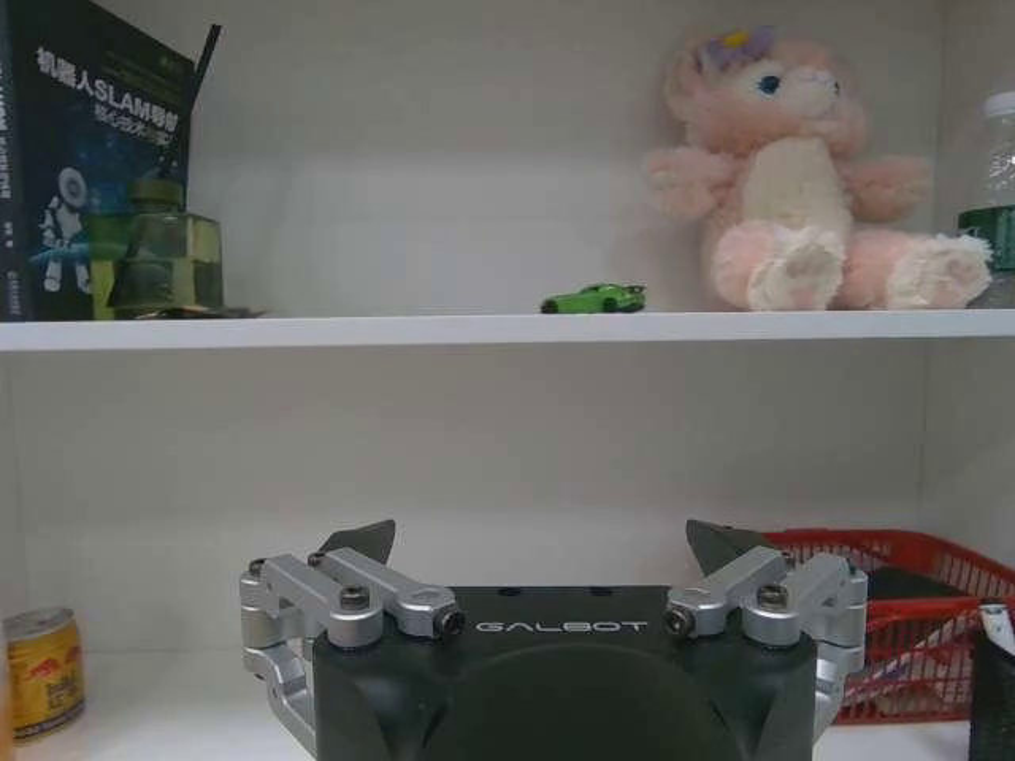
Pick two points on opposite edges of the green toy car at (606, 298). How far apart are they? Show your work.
Real size ≈ 7.4 cm
Opposite edges: (547, 298), (644, 298)
Size in pixels = 644 - 547 = 97 px
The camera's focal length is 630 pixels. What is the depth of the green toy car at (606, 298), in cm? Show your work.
Depth = focal length * real size / size in pixels = 630 * 7.4 / 97 = 48.1 cm
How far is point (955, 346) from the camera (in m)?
0.622
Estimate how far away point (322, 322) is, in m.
0.403
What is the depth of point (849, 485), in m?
0.672
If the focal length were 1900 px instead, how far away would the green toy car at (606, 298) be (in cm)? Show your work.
Depth = focal length * real size / size in pixels = 1900 * 7.4 / 97 = 144.9 cm
